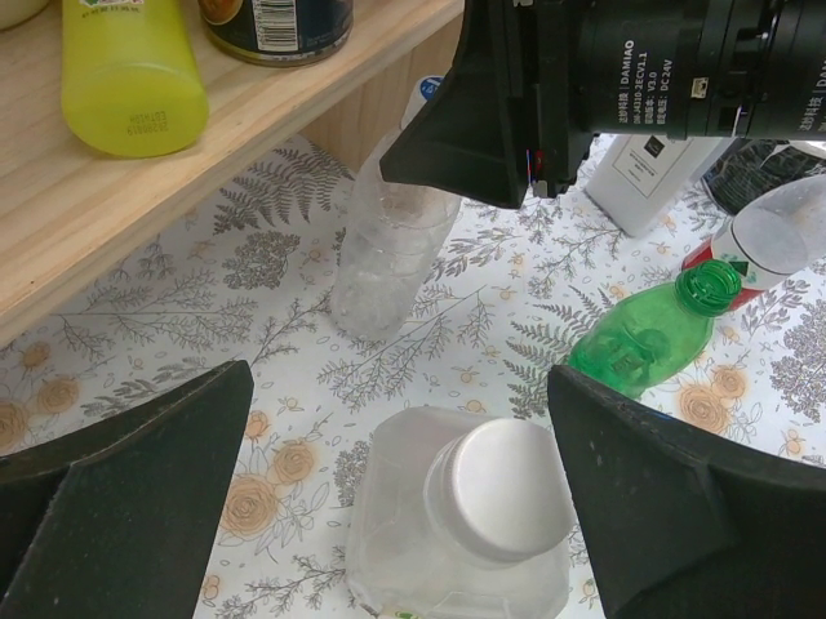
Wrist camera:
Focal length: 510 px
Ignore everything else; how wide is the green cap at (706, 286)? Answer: ~1.3 inches
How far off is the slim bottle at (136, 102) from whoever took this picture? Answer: ~7.1 inches
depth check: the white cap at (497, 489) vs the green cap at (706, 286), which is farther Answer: The green cap
